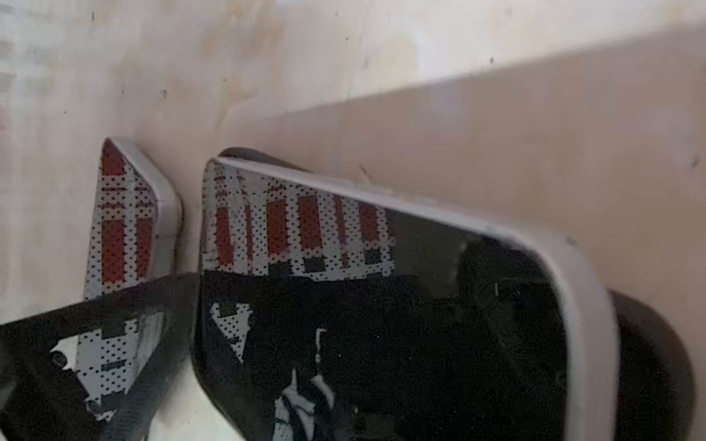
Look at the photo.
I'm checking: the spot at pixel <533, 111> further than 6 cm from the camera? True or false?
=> True
